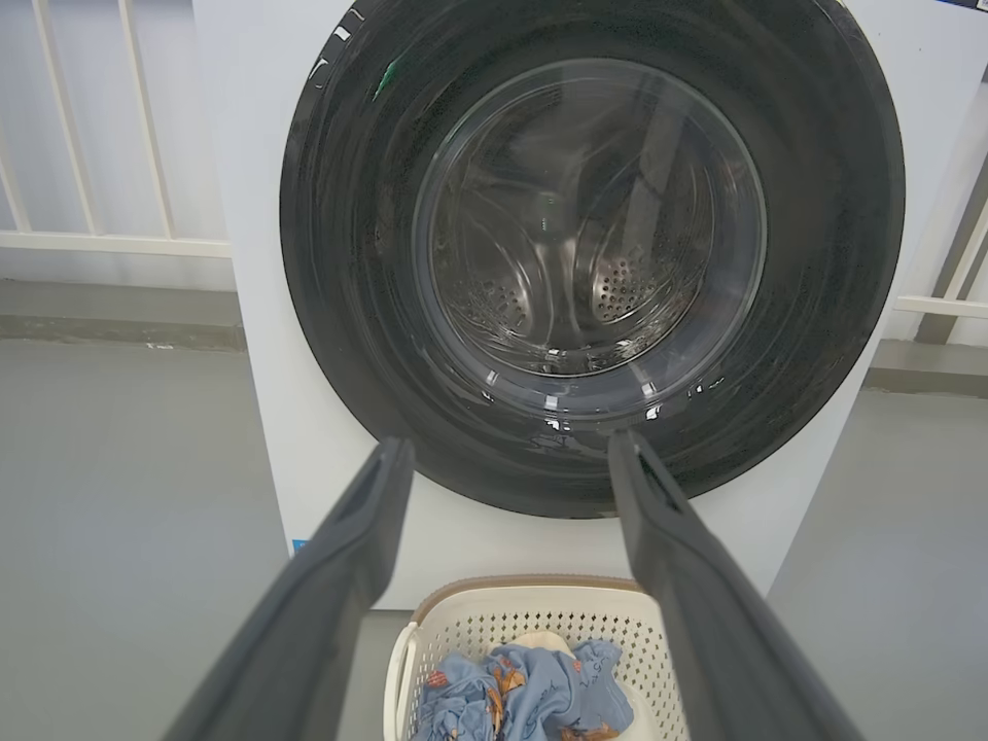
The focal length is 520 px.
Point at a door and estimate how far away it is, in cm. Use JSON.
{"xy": [352, 257], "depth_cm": 38.9}
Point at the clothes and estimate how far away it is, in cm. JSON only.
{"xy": [527, 700], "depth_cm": 41.8}
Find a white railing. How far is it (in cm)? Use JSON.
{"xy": [22, 242], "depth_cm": 105.7}
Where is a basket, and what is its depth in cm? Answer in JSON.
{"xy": [527, 618], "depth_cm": 52.3}
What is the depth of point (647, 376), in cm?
49.1
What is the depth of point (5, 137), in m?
0.976
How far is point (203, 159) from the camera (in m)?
1.015
